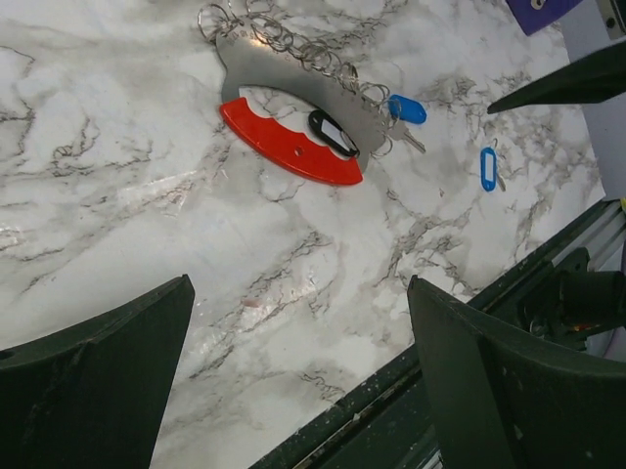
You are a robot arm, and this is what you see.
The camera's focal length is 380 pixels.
Operator: Work out whether the point at (29,338) or the blue-tagged key located at (406,108) is the more distant one. Write 'missing' for anything that's not in the picture.
Robot: the blue-tagged key located at (406,108)
Operator: Looking at this photo, is the point at (335,35) farther from the camera than the point at (484,391)? (Y/N)
Robot: Y
